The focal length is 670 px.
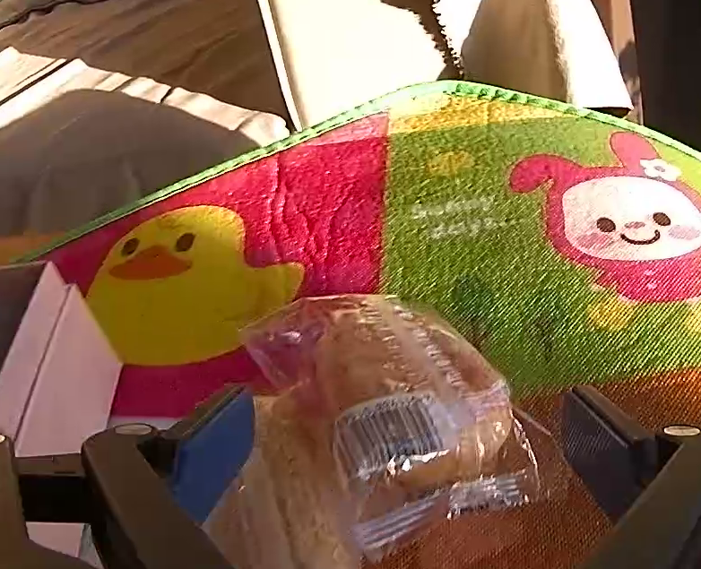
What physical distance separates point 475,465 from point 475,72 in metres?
0.44

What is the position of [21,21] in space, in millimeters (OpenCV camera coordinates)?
(-667, -506, 1145)

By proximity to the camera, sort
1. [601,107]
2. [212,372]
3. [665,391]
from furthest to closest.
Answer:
[601,107]
[212,372]
[665,391]

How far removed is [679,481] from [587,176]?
0.27 m

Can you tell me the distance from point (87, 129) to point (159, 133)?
104 millimetres

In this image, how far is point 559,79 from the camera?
496mm

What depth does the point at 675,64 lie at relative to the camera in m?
1.05

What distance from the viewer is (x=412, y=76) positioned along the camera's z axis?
57.4 centimetres

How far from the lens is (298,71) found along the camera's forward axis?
584mm

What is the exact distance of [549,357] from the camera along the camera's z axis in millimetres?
247

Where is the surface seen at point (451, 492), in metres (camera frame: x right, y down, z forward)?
(0.029, 0.062, 0.192)

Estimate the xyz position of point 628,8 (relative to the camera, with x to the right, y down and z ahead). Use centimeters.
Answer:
(44.6, -44.4, 94.9)

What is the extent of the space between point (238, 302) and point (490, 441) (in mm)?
157

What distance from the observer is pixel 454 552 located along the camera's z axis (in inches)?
7.92

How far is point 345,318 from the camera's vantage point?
228mm

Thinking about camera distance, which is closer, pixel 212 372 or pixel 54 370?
pixel 54 370

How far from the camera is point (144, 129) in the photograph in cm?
68.1

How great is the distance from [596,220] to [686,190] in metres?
0.06

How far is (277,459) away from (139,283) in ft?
0.53

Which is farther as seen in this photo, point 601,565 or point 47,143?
point 47,143

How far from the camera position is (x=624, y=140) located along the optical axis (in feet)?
1.14

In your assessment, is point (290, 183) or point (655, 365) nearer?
point (655, 365)

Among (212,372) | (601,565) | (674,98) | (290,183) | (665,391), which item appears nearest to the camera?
(601,565)
